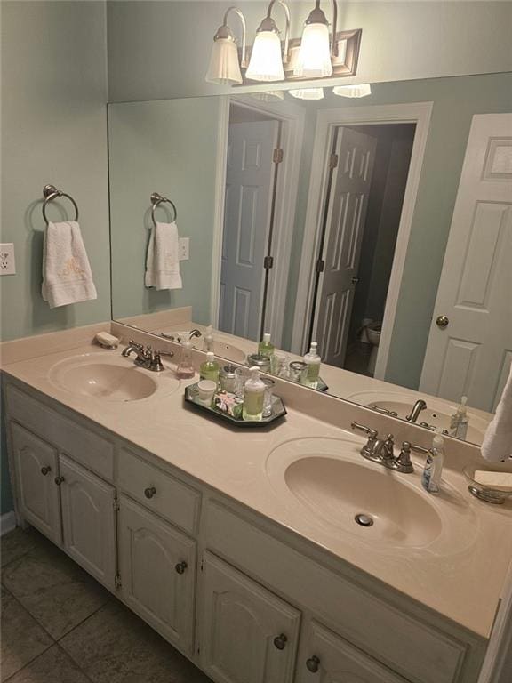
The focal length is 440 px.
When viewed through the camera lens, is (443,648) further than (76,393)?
No

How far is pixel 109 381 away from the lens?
185 cm

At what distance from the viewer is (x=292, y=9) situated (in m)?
1.32

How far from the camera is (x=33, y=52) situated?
1.54 m

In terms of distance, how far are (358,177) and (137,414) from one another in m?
1.00

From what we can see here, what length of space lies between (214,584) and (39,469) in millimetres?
901

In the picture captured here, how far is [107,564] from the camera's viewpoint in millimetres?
1517

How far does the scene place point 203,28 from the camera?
4.99 feet

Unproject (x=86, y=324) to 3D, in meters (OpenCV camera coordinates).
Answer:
(-0.75, -0.08, 1.98)

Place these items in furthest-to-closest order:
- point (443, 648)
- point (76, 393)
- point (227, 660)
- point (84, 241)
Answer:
point (84, 241) > point (76, 393) > point (227, 660) > point (443, 648)

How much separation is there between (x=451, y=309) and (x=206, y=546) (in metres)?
0.93

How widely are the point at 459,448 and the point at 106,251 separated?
160 centimetres

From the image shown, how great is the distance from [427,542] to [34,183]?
173 cm

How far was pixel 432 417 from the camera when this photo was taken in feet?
4.29

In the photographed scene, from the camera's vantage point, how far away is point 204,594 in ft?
3.97

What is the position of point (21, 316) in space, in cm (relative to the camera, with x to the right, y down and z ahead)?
(-92, -10, 174)

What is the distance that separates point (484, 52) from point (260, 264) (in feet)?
2.86

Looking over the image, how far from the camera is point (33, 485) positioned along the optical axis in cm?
175

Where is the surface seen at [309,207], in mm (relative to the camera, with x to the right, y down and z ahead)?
(176, -439, 1458)

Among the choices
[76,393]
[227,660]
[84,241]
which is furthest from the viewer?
[84,241]

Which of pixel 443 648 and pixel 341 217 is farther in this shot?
pixel 341 217

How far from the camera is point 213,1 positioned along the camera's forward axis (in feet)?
4.84
